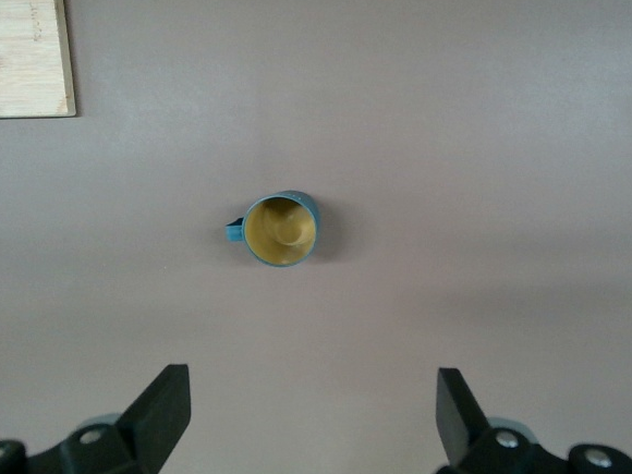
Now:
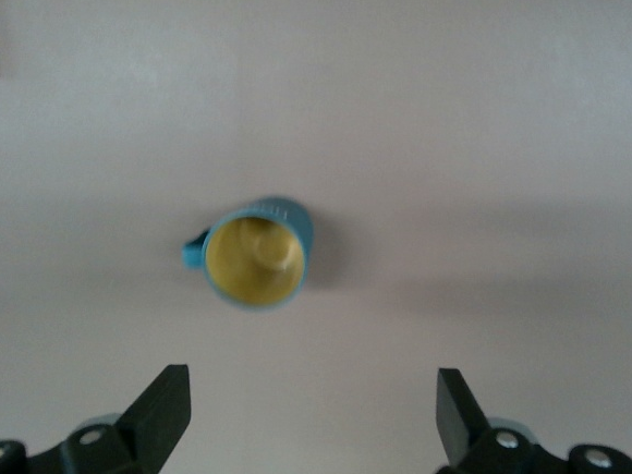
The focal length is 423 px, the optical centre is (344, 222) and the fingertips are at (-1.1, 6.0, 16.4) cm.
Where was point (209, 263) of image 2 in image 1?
[246, 234]
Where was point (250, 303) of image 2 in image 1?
[274, 264]
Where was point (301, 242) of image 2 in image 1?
[312, 214]
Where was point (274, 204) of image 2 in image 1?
[290, 193]
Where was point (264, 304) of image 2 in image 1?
[285, 265]
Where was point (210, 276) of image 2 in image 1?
[247, 243]
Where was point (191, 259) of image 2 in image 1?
[233, 232]
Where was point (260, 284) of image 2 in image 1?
[281, 253]
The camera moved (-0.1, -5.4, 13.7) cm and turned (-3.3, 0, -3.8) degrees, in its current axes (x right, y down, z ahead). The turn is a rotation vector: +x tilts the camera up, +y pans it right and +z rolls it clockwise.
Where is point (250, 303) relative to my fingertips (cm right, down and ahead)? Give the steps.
Same point in image 1: (274, 264)
Lens distortion: small
With the camera's turn undone = (274, 264) rotated by (3.3, 0, 3.8) degrees = (272, 235)
Parallax in y = 235 − 303 = -68 px
Pixels from centre = 235 − 222 = 13 px
Depth = (focal length × move down − pixels from centre × move ahead) / parallax = (423 × (-5.4) − 13 × 13.7) / (-68) = (-2284.2 − 178.1) / (-68) = -2462.3 / (-68) = 36.2 cm
Right of the camera = (x − centre x) × depth / focal length = (250 − 344) × 36.2 / 423 = -8.0 cm
Down from the camera = (y − centre y) × depth / focal length = (303 − 222) × 36.2 / 423 = 6.9 cm
From the fingertips = (right, down, depth) − fingertips = (-8.0, 6.9, 36.2) − (-1.1, 6.0, 16.4) = (-6.9, 0.9, 19.8) cm
Would closing now pinch that exact spot? no
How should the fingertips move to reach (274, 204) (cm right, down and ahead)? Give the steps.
Same point in image 1: (290, 193)
Lens distortion: small
With the camera's turn undone = (290, 193) rotated by (3.3, 0, 3.8) degrees = (293, 165)
Parallax in y = 165 − 204 = -39 px
Pixels from centre = 165 − 222 = -57 px
Depth = (focal length × move down − pixels from centre × move ahead) / parallax = (423 × (-5.4) − (-57) × 13.7) / (-39) = (-2284.2 − (-780.9)) / (-39) = -1503.3 / (-39) = 38.5 cm
Right of the camera = (x − centre x) × depth / focal length = (274 − 344) × 38.5 / 423 = -6.4 cm
Down from the camera = (y − centre y) × depth / focal length = (204 − 222) × 38.5 / 423 = -1.6 cm
From the fingertips = (right, down, depth) − fingertips = (-6.4, -1.6, 38.5) − (-1.1, 6.0, 16.4) = (-5.3, -7.6, 22.1) cm
Would closing now pinch that exact spot? no
